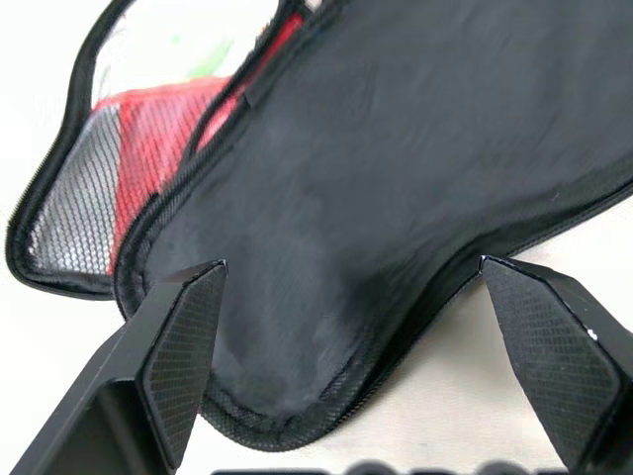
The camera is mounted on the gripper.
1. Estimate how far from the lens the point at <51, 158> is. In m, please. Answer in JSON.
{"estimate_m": 0.234}
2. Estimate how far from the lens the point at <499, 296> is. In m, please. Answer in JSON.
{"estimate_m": 0.096}
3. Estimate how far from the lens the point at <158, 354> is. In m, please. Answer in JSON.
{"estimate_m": 0.064}
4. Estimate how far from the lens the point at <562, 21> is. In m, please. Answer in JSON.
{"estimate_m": 0.151}
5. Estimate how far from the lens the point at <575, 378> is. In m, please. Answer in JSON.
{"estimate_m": 0.068}
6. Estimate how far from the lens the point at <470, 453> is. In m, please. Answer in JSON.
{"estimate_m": 0.113}
